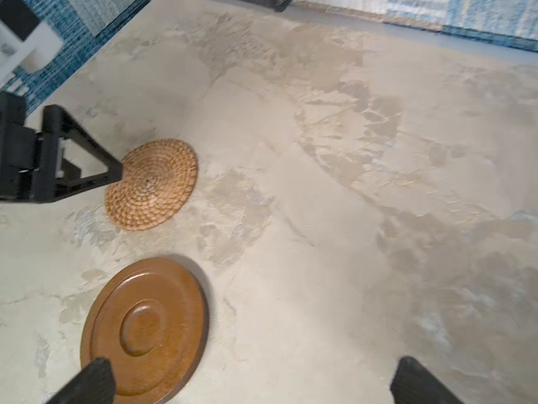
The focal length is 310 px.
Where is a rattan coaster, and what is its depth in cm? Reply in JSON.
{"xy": [152, 191], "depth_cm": 32.5}
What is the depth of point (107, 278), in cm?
29.8
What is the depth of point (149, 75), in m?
0.437
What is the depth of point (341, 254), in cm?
24.5
